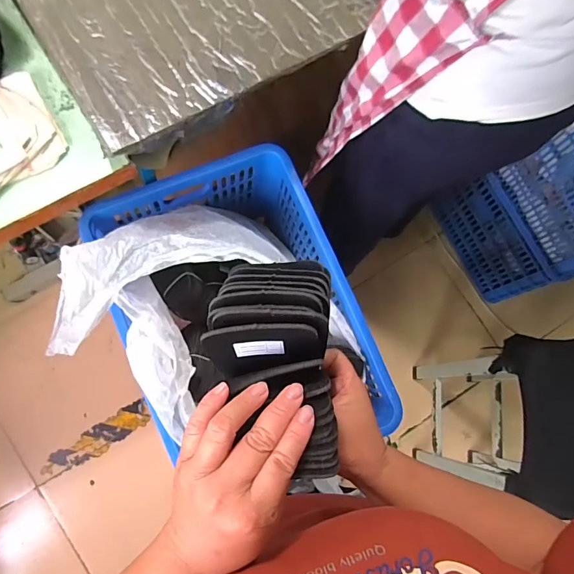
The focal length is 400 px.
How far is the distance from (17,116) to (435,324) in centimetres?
130.6

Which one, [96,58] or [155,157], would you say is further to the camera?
[155,157]

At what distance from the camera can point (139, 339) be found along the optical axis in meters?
0.66

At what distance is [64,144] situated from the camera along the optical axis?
1.962 feet

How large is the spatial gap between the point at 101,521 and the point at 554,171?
1.57 meters

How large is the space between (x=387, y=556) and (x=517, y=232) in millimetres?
1177

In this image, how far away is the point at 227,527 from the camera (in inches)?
8.74

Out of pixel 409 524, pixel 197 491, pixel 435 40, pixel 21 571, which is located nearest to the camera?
pixel 197 491

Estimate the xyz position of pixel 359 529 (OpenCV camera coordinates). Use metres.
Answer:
(0.054, 0.183, 0.277)

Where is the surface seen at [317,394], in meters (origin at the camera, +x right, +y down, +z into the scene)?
(0.021, 0.078, 0.275)

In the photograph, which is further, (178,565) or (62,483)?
(62,483)

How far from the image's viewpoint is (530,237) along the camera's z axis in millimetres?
1187

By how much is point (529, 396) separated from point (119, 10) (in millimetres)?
960

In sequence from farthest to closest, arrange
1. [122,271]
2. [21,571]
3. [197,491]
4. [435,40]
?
1. [21,571]
2. [122,271]
3. [435,40]
4. [197,491]

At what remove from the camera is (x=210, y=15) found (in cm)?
64.0

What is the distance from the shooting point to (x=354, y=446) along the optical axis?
34.2 centimetres

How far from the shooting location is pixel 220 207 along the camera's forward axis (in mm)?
908

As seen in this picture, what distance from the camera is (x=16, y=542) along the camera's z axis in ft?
3.49

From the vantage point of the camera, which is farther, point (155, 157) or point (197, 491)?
point (155, 157)

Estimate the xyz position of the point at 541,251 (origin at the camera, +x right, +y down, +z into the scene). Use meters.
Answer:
(0.694, -0.079, 1.172)

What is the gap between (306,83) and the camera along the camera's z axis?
4.057 feet

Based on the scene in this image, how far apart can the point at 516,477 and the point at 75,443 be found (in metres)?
1.19

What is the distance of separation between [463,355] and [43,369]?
1410 mm
